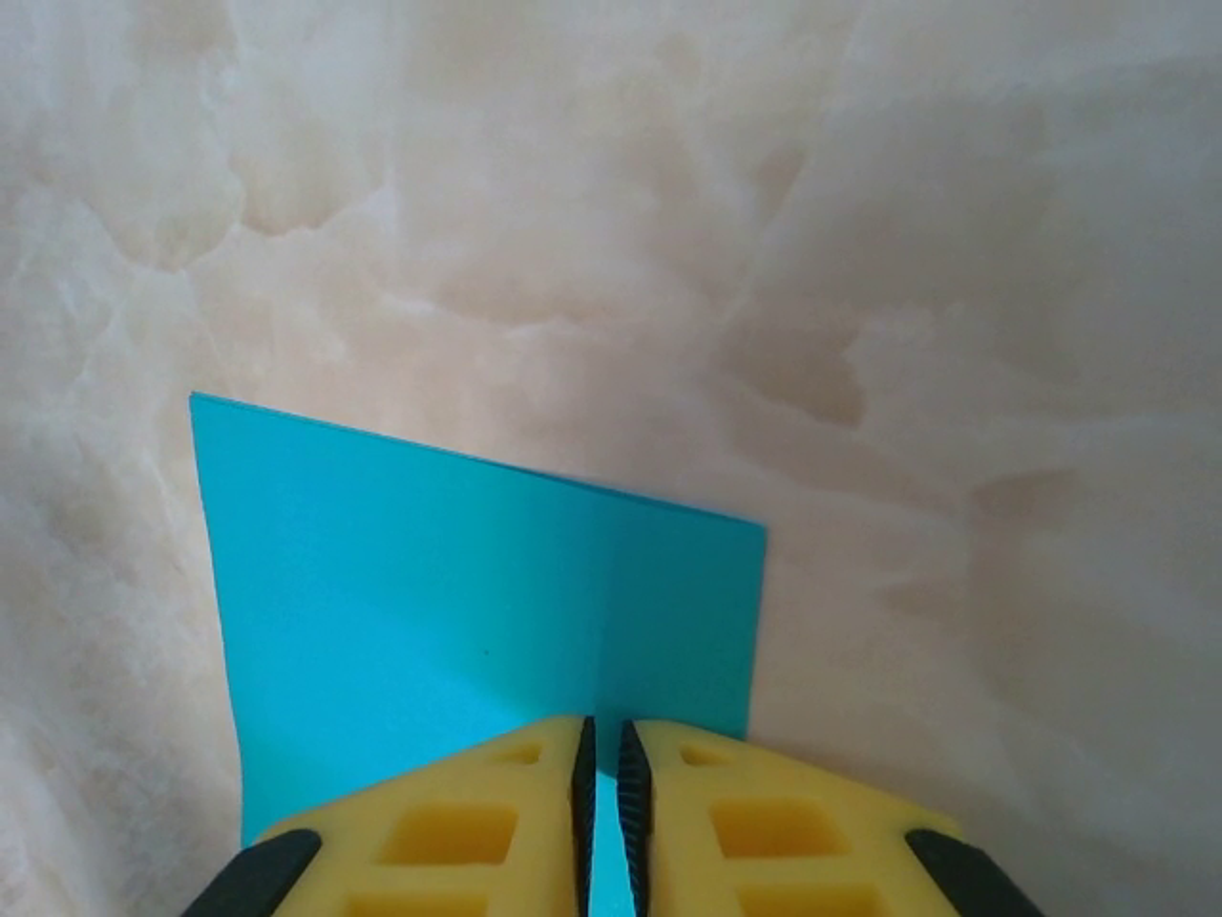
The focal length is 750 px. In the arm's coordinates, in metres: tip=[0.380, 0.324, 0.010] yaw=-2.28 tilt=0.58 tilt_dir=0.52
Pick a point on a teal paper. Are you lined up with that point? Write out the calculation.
Teal paper: pixel (422, 600)
Going straight down, the gripper lands at: (617, 749)
Gap right in the picture ≈ -0.031 m
Gap up in the picture ≈ 0.013 m
Picture right, in the arm's axes = (cos(yaw), sin(yaw)) = (cos(-2.28), sin(-2.28)) = (-0.651, -0.759)
Picture up, in the arm's axes = (-sin(yaw), cos(yaw)) = (0.759, -0.651)
Move = gap right · picture right + gap up · picture up = -0.031 · (-0.651, -0.759) + 0.013 · (0.759, -0.651) = (0.030, 0.015) m
New position = tip + move = (0.380, 0.324) + (0.030, 0.015) = (0.410, 0.339) m
Distance to move = √(0.030² + 0.015²) = 0.034 m
Lined up (within 0.02 m)? 0.034 ≥ 0.02, so no
